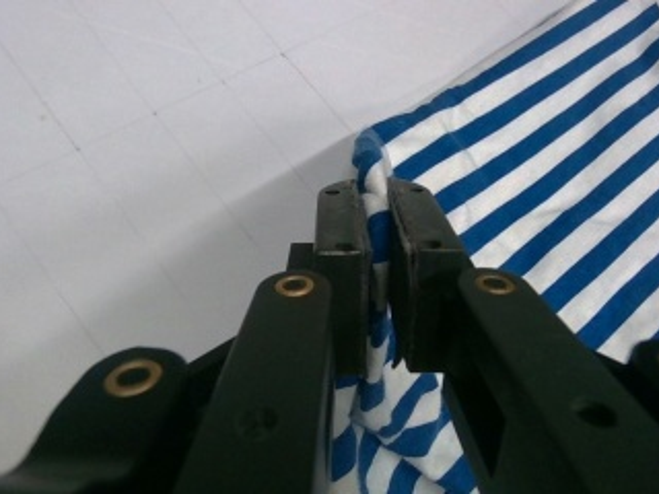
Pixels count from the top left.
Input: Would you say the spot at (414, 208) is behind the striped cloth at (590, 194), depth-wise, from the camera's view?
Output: nope
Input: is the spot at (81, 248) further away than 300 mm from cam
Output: nope
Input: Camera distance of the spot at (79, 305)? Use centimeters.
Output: about 14.4 cm
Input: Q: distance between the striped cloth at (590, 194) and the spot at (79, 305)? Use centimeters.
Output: about 20.4 cm
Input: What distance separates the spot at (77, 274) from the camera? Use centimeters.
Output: about 14.7 cm
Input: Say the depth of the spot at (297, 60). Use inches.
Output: about 7.5 in
